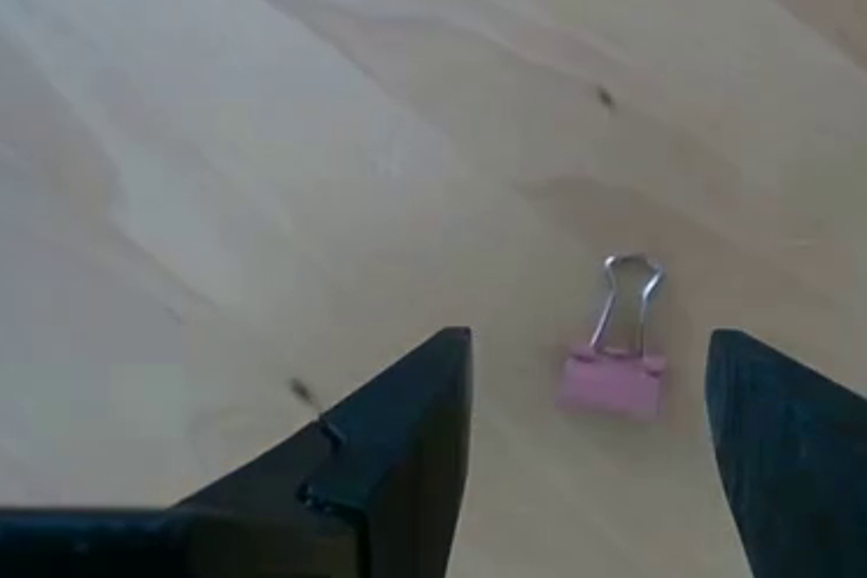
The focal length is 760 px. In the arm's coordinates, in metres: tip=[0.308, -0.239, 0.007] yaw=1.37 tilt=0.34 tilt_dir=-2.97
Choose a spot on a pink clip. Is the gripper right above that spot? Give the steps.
Pink clip: pixel (614, 376)
Spot straight below the gripper: (597, 346)
Gap right in the picture ≈ 0.003 m
Gap up in the picture ≈ -0.005 m
Picture right, in the arm's axes = (cos(yaw), sin(yaw)) = (cos(1.37), sin(1.37)) = (0.199, 0.980)
Picture up, in the arm's axes = (-sin(yaw), cos(yaw)) = (-0.980, 0.199)
Move = gap right * picture right + gap up * picture up = 0.003 * (0.199, 0.980) + (-0.005) * (-0.980, 0.199) = (0.005, 0.002) m
Target = tip + move = (0.308, -0.239) + (0.005, 0.002) = (0.313, -0.237) m
Distance to move = sqrt(0.005^2 + 0.002^2) = 0.005 m
Lined up (within 0.02 m)? 0.005 < 0.02, so yes
